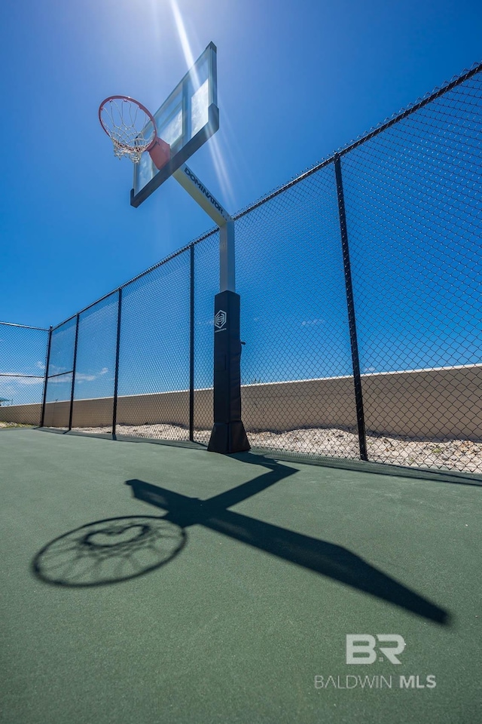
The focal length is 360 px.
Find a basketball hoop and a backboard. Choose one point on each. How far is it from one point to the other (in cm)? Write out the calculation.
Basketball hoop: pixel (132, 130), depth ≈ 268.9 cm
Backboard: pixel (181, 124), depth ≈ 257.3 cm
Offset across the image ≈ 38.2 cm
Depth offset = 268.9 - 257.3 = 11.6 cm
Straight-line distance = sqrt(offset across the image^2 + depth offset^2) = sqrt(38.2^2 + 11.6^2) = 39.9 cm
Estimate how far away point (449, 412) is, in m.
2.474
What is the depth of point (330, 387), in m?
3.092
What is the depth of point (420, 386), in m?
2.638
